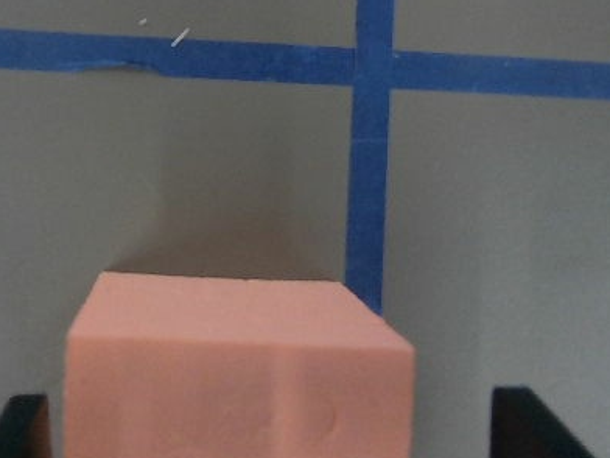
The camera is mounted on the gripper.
the orange block alignment move from the gripper axis	9 mm to the left and 19 mm up
